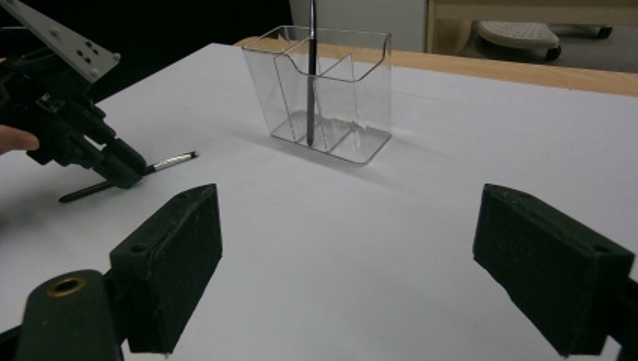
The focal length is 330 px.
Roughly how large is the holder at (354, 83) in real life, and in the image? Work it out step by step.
Actual size ≈ 13.2 cm
Edge pixels: (258, 95), (390, 95)
Size in pixels = 390 - 258 = 132 px
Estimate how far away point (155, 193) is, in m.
0.329
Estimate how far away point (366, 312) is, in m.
0.204
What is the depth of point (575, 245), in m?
0.066
